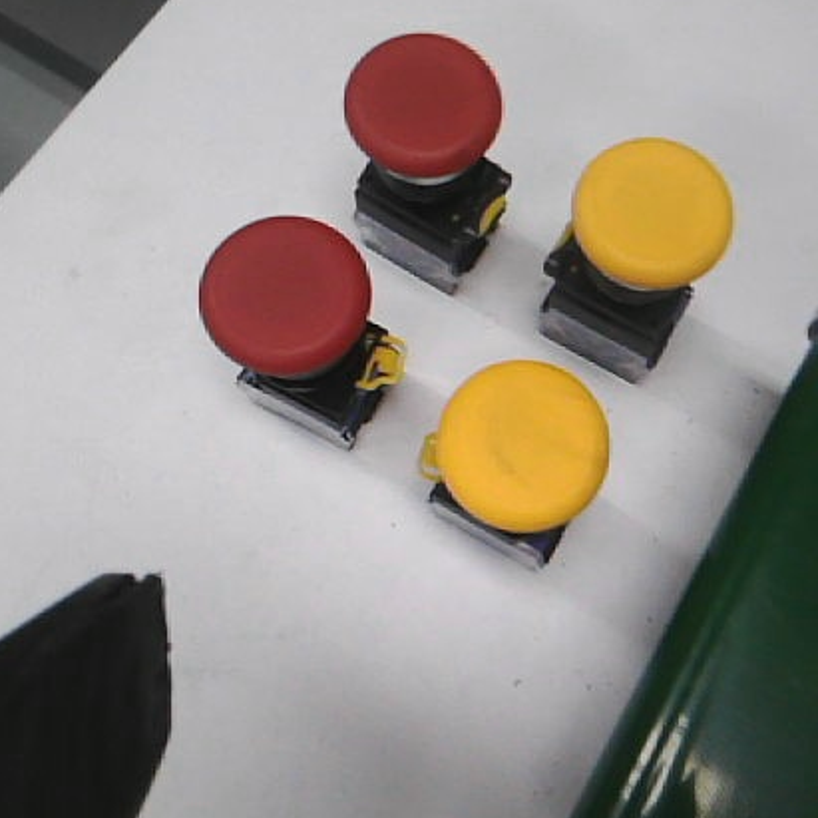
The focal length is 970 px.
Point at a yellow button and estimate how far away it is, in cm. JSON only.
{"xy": [653, 202], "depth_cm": 22.9}
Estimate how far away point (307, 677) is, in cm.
26.6
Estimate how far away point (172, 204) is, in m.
0.307
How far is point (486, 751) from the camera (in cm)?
26.3
